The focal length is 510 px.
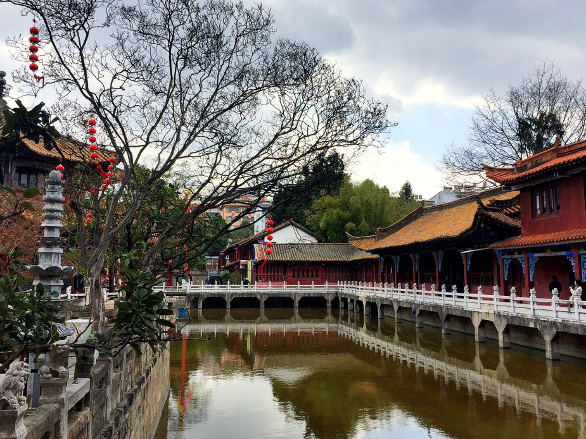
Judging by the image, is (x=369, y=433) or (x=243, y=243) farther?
(x=243, y=243)

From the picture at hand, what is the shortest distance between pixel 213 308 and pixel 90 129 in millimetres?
27147

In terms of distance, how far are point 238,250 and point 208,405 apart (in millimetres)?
33373

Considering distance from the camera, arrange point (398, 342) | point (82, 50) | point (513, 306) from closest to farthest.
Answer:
point (82, 50) < point (513, 306) < point (398, 342)

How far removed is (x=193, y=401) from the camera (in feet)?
35.9

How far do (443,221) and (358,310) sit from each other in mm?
8949

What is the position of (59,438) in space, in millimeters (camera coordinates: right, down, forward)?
(-1828, 1721, 4022)

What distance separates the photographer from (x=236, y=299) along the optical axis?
116 feet

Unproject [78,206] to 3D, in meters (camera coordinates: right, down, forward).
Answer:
(-3.09, -0.19, 7.35)

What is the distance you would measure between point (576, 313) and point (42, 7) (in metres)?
12.5

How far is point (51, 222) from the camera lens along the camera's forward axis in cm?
587

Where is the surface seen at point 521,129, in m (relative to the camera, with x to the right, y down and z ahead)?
(11.62, -4.59, 26.13)

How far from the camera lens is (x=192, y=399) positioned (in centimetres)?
1110

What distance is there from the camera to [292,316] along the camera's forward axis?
28941 millimetres

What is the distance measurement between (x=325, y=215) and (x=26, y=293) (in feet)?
131

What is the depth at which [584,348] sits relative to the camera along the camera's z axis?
13.1m

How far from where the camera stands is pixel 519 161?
17.4m

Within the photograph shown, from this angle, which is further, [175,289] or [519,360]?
[175,289]

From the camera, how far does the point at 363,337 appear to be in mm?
20017

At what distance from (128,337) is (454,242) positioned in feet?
59.6

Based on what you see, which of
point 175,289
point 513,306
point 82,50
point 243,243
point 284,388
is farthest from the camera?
point 243,243

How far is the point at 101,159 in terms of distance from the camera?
8628 millimetres

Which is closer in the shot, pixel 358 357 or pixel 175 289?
pixel 358 357
